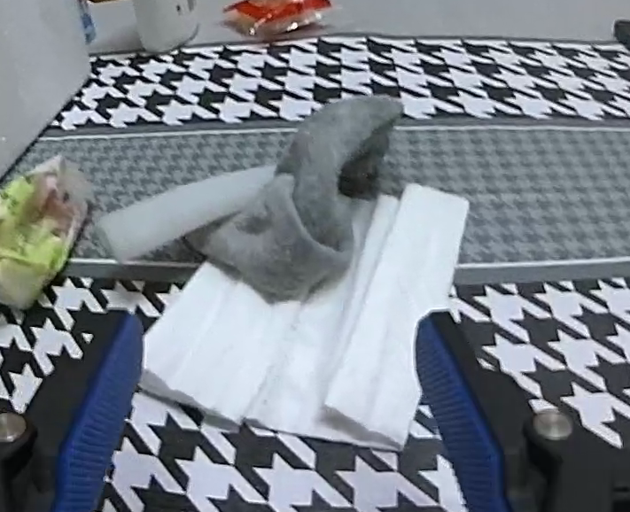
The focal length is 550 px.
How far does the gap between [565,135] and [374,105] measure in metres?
0.143

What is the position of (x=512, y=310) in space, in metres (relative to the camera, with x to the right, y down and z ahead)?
(0.074, 0.022, 0.194)

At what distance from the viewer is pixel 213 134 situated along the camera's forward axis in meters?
0.296

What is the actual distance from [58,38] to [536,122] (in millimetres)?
307

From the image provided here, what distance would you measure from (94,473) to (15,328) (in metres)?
0.142

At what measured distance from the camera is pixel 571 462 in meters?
0.072

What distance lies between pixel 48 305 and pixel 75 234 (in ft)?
0.127

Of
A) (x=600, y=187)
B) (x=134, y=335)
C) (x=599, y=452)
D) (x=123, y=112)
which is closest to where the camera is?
(x=599, y=452)

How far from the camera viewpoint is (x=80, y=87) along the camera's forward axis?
1.144ft

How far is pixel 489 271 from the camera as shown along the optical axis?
0.209 metres

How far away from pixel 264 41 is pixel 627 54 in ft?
0.938

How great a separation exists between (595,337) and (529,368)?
0.031 meters

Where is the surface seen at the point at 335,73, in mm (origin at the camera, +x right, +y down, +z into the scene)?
(14, -119, 342)

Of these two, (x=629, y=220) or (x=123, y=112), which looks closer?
(x=629, y=220)

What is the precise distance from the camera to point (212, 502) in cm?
14.8

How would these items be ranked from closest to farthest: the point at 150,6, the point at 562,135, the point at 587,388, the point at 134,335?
the point at 134,335
the point at 587,388
the point at 562,135
the point at 150,6

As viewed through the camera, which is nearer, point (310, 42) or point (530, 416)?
point (530, 416)

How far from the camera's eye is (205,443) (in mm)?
164

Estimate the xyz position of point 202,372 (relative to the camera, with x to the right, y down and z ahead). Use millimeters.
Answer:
(-36, 39, 172)

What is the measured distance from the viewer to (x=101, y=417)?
0.296 ft

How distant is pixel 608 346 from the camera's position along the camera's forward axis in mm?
177

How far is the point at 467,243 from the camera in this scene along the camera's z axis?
22.1 cm

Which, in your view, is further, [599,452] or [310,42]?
[310,42]
